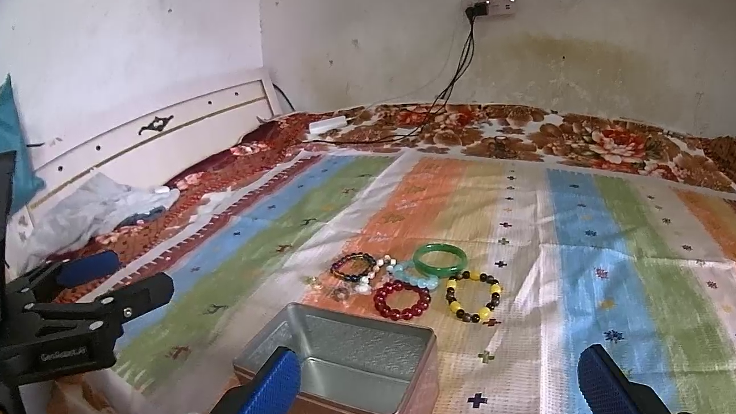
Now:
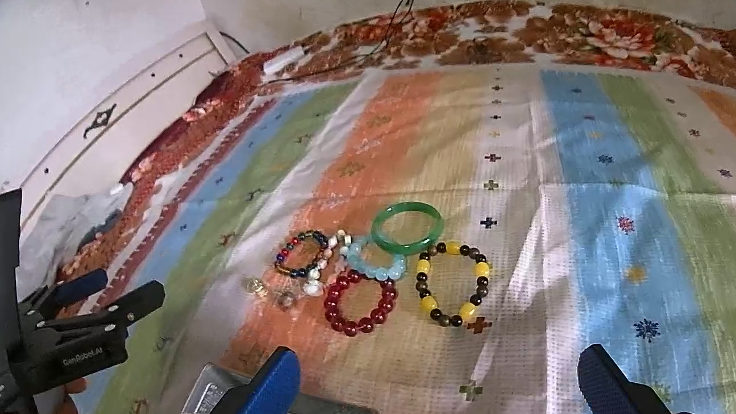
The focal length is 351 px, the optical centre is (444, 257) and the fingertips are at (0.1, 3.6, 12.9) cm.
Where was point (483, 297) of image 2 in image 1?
[495, 305]
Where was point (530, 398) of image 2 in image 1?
[528, 362]
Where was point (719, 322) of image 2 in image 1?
[671, 336]
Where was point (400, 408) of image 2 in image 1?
[433, 365]
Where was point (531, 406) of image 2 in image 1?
[529, 366]
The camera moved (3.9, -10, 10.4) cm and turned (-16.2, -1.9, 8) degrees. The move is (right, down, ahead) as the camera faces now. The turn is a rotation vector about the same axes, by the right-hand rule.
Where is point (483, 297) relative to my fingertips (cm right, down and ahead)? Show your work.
Match in image 1: (495, 305)
Lens distortion: small
Corrected for the turn = (495, 305) rotated by (16.2, 1.9, -8) degrees = (506, 197)
Disparity in y = 197 − 297 = -100 px
Pixels from centre = 197 − 257 = -60 px
Depth = (focal length × move down − pixels from centre × move ahead) / disparity = (351 × (-10) − (-60) × 10.4) / (-100) = (-3510 − (-624)) / (-100) = -2886 / (-100) = 28.9 cm
Right of the camera = (x − centre x) × depth / focal length = (483 − 444) × 28.9 / 351 = 3.2 cm
Down from the camera = (y − centre y) × depth / focal length = (297 − 257) × 28.9 / 351 = 3.3 cm
From the fingertips = (right, down, depth) − fingertips = (3.2, 3.3, 28.9) − (0.1, 3.6, 12.9) = (3.1, -0.3, 16.0) cm
Would the fingertips close on that exact spot? no
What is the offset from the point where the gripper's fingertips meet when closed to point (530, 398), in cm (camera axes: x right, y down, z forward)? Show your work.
Match in image 1: (528, 362)
Lens distortion: small
Corrected for the turn = (528, 362) rotated by (16.2, 1.9, -8) degrees = (544, 248)
Disparity in y = 248 − 398 = -150 px
Pixels from centre = 248 − 257 = -9 px
Depth = (focal length × move down − pixels from centre × move ahead) / disparity = (351 × (-10) − (-9) × 10.4) / (-150) = (-3510 − (-93.6)) / (-150) = -3416.4 / (-150) = 22.8 cm
Right of the camera ≈ 6.1 cm
Down from the camera ≈ 10.0 cm
From the fingertips = (right, down, depth) − fingertips = (6.1, 10.0, 22.8) − (0.1, 3.6, 12.9) = (6.0, 6.4, 9.9) cm
Would the fingertips close on that exact spot? no
